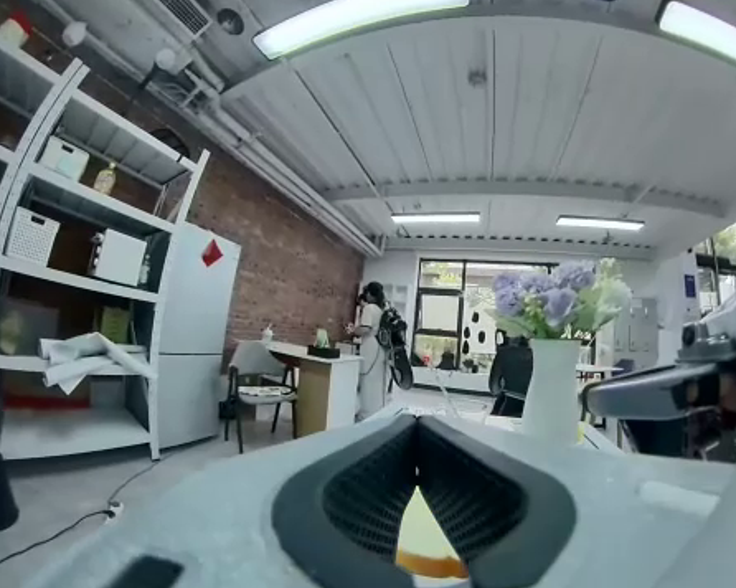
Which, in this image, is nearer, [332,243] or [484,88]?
[484,88]

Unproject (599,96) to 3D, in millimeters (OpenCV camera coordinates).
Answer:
(1711, -1581, 1095)

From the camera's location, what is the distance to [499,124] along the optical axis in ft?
5.875

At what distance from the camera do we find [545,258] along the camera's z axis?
3.734m

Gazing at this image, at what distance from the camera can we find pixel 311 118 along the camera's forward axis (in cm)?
220.8

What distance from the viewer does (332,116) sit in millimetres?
2153

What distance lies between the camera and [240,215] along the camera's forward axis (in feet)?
8.423

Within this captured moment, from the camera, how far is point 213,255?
171.9 centimetres

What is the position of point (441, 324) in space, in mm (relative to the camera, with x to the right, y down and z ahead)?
(1371, 583, 4520)

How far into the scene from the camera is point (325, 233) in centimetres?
398.2

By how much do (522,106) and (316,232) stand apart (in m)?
3.092

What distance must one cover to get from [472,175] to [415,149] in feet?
2.582

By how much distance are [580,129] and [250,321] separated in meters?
3.914

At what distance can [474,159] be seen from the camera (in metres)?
2.343

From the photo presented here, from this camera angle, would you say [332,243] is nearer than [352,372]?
No

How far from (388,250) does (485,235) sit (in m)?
1.911

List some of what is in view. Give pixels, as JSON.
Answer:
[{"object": "bread", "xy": [424, 529]}]

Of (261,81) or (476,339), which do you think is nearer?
(261,81)
